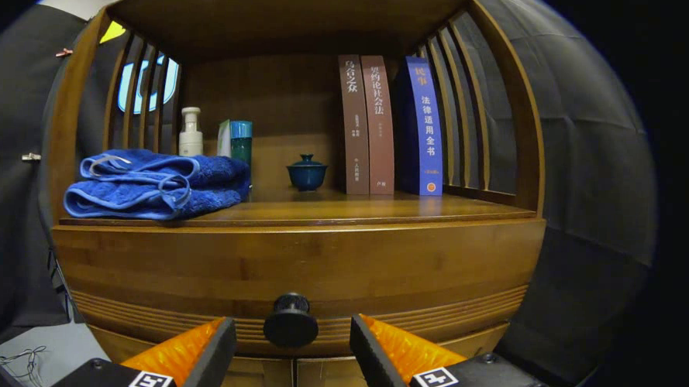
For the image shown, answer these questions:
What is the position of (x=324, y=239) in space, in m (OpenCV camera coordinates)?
(-0.013, 0.036, 0.170)

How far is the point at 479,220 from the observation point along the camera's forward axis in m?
0.20

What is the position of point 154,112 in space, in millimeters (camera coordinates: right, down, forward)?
(-336, -188, 351)

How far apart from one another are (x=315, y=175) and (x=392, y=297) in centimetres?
27.3

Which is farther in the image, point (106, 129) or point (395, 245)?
point (106, 129)

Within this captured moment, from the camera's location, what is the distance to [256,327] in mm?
164

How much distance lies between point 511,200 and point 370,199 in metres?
0.18

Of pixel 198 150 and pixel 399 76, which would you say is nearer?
pixel 198 150

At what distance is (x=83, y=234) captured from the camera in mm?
134

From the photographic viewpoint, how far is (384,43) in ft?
1.47

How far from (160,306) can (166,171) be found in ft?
0.46

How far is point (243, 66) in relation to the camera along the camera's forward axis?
1.547 feet

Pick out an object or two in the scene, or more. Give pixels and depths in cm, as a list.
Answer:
- closed drawer (296, 267): 16.8 cm

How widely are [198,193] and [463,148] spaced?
0.36 m

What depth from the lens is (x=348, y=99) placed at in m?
0.36

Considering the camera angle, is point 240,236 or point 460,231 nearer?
point 240,236

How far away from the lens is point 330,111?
50.9 cm

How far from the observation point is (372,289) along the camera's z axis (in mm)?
179
